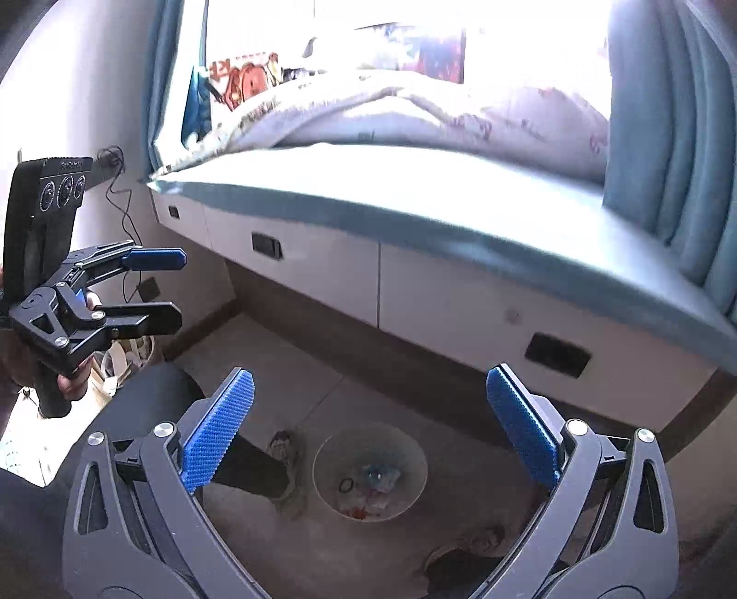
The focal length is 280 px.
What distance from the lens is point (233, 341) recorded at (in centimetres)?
117.7

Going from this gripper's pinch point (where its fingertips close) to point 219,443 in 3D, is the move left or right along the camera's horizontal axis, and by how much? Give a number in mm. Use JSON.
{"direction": "left", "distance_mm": 50}

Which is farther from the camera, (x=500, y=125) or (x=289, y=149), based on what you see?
(x=289, y=149)

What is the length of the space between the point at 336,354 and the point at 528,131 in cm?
91.8

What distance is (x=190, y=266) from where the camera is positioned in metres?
1.06

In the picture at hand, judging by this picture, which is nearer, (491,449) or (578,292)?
(578,292)

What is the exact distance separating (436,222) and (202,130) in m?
0.93

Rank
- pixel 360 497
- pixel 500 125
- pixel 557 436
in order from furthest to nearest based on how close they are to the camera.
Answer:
1. pixel 360 497
2. pixel 500 125
3. pixel 557 436

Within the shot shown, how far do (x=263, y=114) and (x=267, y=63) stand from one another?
28.6 centimetres

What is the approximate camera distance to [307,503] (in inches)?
25.22

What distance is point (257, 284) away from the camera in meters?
1.11

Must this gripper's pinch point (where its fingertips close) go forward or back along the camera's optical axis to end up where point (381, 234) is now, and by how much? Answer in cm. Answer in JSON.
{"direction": "forward", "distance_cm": 14.7}

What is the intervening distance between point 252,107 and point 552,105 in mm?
777

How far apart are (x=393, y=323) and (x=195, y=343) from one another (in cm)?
118.0

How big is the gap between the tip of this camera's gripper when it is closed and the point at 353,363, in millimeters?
871

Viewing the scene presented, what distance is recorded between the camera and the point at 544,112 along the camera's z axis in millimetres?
479

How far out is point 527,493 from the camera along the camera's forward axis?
609 millimetres

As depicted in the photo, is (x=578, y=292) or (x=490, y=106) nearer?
(x=578, y=292)

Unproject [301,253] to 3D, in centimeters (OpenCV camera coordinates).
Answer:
(-9.9, -5.6, 40.7)

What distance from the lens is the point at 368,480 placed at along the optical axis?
0.68 m

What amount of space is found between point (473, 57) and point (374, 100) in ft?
1.56

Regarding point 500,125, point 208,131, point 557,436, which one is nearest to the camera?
point 557,436

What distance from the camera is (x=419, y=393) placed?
2.765ft

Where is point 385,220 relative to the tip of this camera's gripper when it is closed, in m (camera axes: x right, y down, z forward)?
(0.014, -0.105, 0.142)

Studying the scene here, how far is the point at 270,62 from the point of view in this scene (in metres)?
0.69

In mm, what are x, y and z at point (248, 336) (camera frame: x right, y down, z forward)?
(-550, 206, 1203)

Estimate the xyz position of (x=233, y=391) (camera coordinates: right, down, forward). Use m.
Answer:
(-0.050, 0.037, 0.091)
